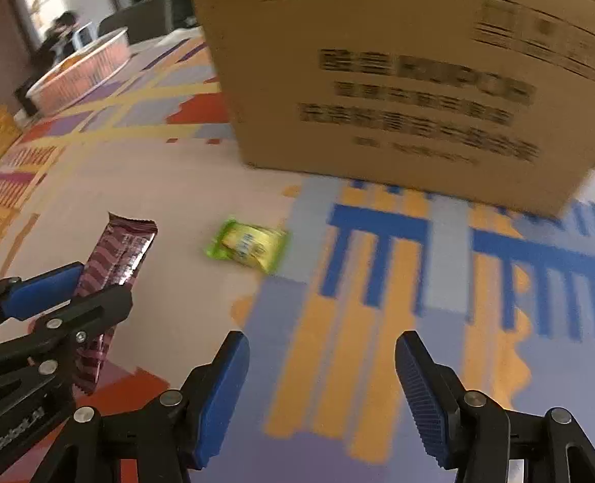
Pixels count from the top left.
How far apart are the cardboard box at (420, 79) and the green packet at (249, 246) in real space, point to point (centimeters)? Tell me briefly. I get 12.3 centimeters.
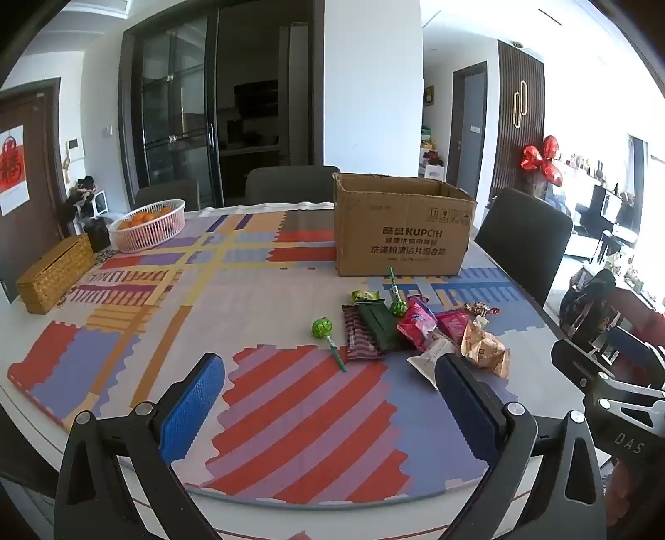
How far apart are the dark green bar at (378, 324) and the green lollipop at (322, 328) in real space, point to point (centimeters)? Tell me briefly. I get 7.1 centimeters.
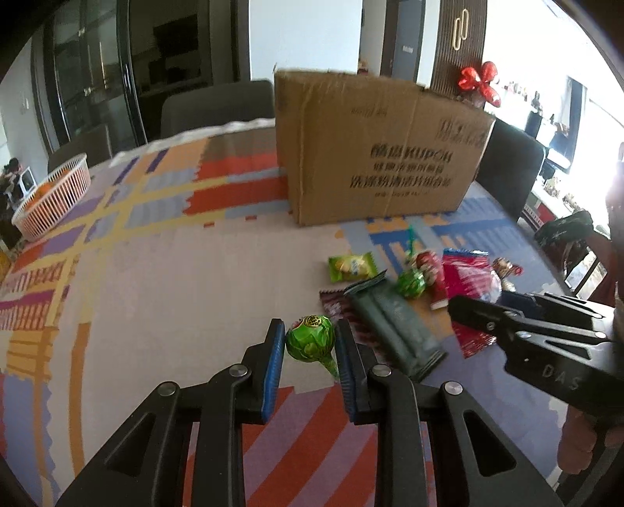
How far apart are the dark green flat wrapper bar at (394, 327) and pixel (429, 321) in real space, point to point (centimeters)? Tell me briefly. I get 4.7 centimeters.
